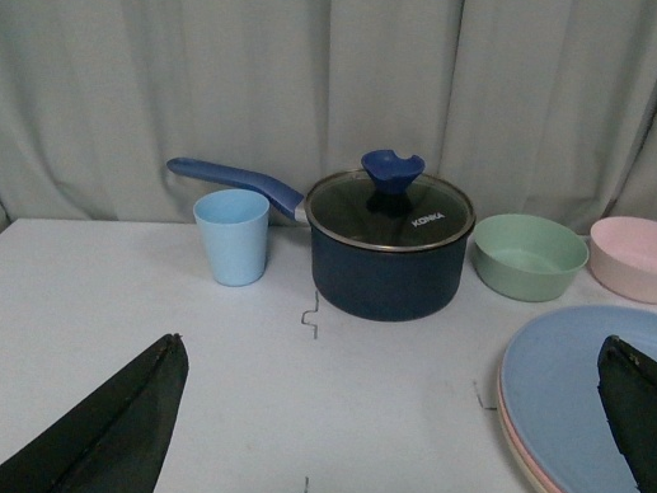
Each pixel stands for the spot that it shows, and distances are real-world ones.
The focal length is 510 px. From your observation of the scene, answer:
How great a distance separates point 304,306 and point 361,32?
0.276 meters

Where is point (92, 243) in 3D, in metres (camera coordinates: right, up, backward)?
(-0.286, 0.004, -0.616)

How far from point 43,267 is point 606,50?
64.6 centimetres

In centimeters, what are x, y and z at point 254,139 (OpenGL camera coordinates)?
(-8.1, 11.9, -55.8)

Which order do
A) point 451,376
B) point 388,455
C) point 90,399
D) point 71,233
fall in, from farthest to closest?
point 71,233 > point 451,376 > point 388,455 > point 90,399

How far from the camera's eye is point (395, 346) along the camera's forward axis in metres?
0.470

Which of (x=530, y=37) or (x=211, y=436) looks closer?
(x=211, y=436)

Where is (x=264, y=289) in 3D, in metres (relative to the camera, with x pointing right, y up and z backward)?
(-0.067, -0.045, -0.544)

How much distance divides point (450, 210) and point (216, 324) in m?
0.254

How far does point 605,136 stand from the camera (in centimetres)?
55.5

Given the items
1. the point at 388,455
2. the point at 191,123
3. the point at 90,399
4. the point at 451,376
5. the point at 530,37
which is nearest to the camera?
the point at 90,399

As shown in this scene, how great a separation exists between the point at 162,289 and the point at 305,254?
0.165 m

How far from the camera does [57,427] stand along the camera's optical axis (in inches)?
2.93

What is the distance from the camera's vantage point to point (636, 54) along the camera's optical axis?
49.7 centimetres

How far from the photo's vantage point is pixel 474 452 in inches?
14.55

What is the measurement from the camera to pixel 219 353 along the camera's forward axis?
0.461 metres

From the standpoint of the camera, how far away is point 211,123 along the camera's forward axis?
0.545m

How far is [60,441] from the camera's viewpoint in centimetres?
7.1

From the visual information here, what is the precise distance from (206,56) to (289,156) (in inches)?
5.39

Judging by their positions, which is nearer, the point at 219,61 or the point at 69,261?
the point at 219,61

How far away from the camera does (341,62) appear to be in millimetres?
499

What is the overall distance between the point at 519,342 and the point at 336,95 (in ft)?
0.977

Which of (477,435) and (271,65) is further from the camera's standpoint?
(271,65)
